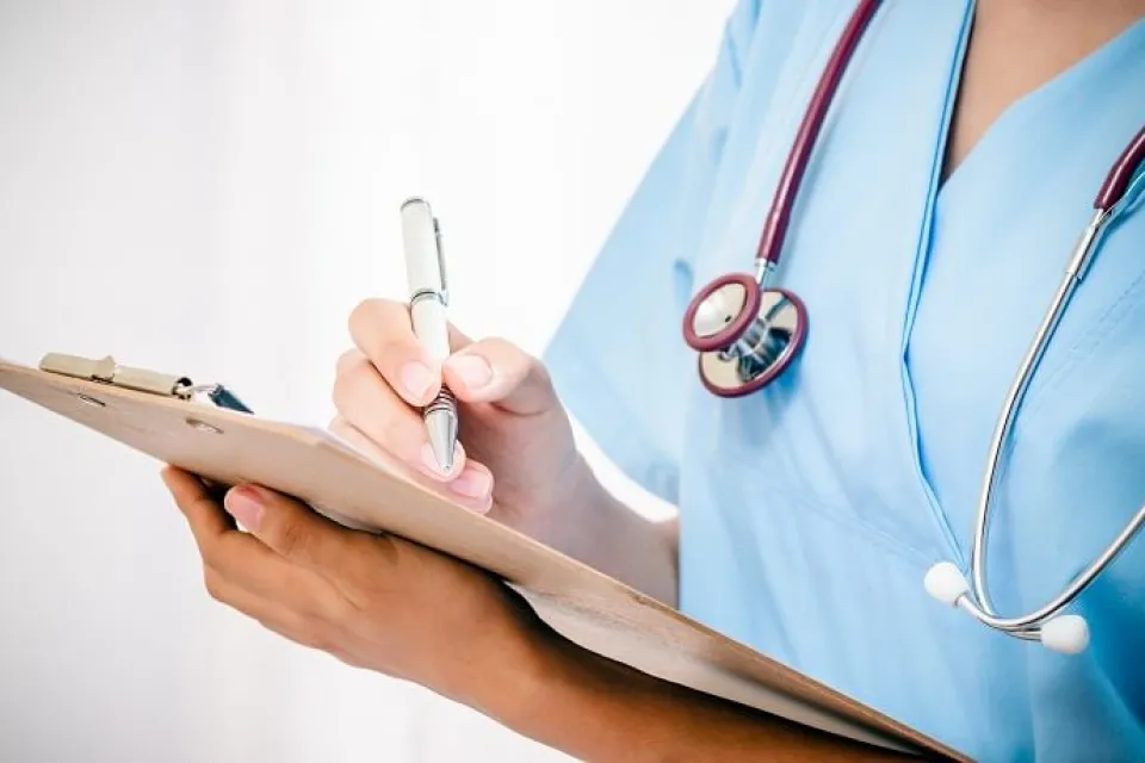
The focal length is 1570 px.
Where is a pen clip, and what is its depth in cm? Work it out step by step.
Location: (440, 262)
Endpoints: (434, 216), (446, 306)
Size in pixels = √((446 − 434)² + (306 − 216)²) = 91 px
Actual size ≈ 4.2 cm
Depth = focal length × actual size / size in pixels = 1570 × 4.2 / 91 = 72.5 cm
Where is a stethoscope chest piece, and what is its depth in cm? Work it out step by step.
Location: (744, 334)
Endpoints: (700, 374), (791, 292)
Size in pixels = √((791 − 700)² + (374 − 292)²) = 122 px
Actual size ≈ 5.8 cm
Depth = focal length × actual size / size in pixels = 1570 × 5.8 / 122 = 74.6 cm
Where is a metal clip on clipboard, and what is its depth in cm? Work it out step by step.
Location: (140, 379)
Endpoints: (42, 360), (249, 410)
Size in pixels = √((249 − 42)² + (410 − 360)²) = 213 px
Actual size ≈ 8.1 cm
Depth = focal length × actual size / size in pixels = 1570 × 8.1 / 213 = 59.7 cm
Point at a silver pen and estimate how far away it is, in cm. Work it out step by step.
Location: (429, 317)
Endpoints: (418, 198), (446, 470)
Size in pixels = √((446 − 418)² + (470 − 198)²) = 273 px
Actual size ≈ 12.4 cm
Depth = focal length × actual size / size in pixels = 1570 × 12.4 / 273 = 71.3 cm
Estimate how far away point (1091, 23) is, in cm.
69.7
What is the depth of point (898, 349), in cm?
68.9
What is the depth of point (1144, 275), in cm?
62.9
